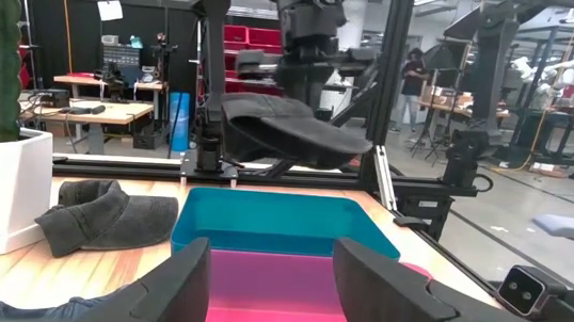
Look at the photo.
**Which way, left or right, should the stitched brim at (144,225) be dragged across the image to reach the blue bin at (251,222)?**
right

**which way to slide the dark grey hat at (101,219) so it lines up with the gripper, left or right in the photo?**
right

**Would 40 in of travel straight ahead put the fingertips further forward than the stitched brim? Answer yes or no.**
yes

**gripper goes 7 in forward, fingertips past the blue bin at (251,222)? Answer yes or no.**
no

